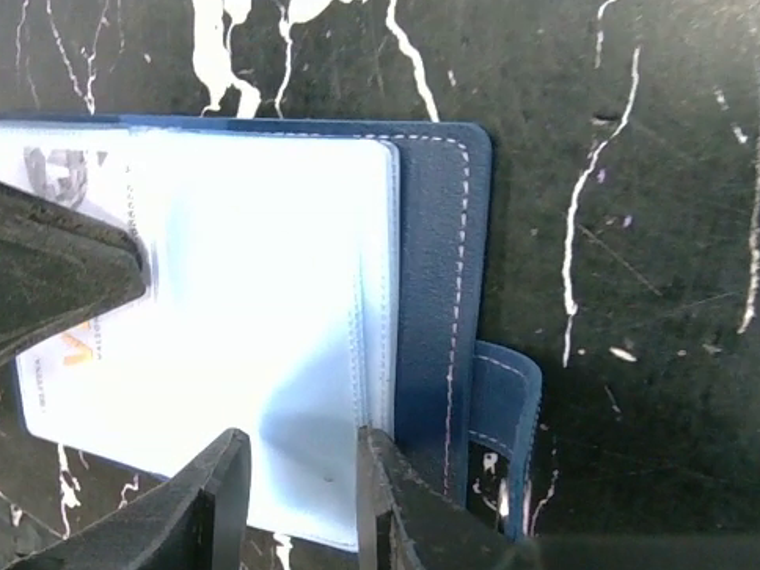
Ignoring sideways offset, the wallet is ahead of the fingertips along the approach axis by 2.3 cm.
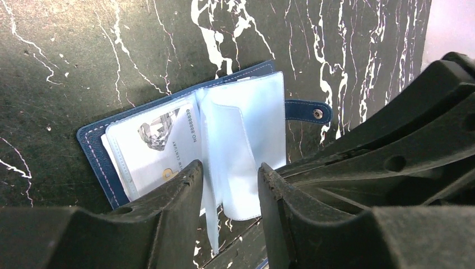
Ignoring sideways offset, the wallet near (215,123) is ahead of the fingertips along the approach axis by 2.9 cm.
